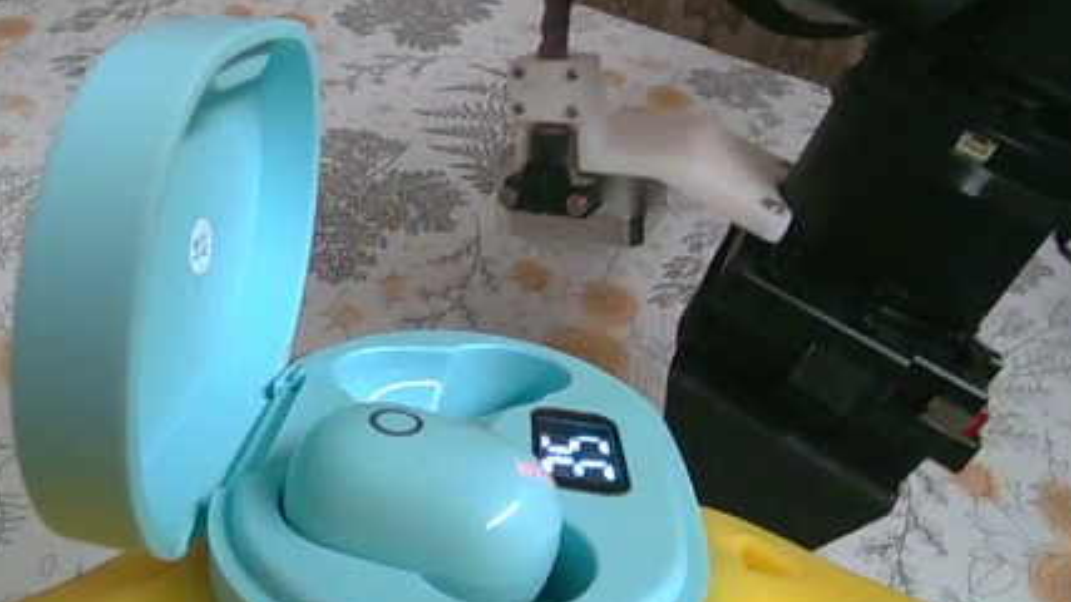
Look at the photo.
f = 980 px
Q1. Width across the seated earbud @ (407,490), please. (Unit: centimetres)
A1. The seated earbud @ (407,490): about 1 cm.

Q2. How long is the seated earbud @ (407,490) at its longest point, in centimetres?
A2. 2 cm, roughly.

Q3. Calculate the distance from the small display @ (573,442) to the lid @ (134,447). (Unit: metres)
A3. Best guess: 0.04 m.

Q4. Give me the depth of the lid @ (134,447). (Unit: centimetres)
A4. Depth: 6 cm.

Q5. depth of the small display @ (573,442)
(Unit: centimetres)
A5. 9 cm, roughly.

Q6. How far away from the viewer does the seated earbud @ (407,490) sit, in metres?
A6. 0.07 m, roughly.

